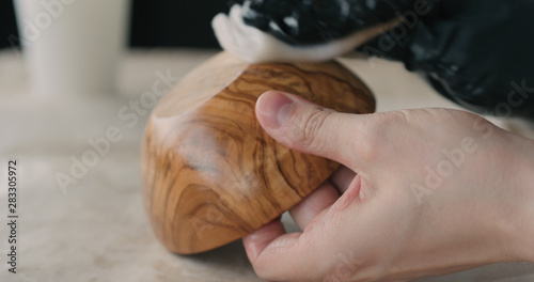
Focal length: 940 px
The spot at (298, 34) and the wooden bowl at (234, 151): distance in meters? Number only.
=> 0.071
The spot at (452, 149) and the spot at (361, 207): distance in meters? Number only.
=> 0.048
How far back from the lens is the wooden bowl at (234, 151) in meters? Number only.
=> 0.448
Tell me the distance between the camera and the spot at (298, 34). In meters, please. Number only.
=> 0.472
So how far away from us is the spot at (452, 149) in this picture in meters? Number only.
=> 0.409
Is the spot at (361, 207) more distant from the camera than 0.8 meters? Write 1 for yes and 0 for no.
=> 0
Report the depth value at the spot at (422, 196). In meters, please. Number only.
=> 0.411
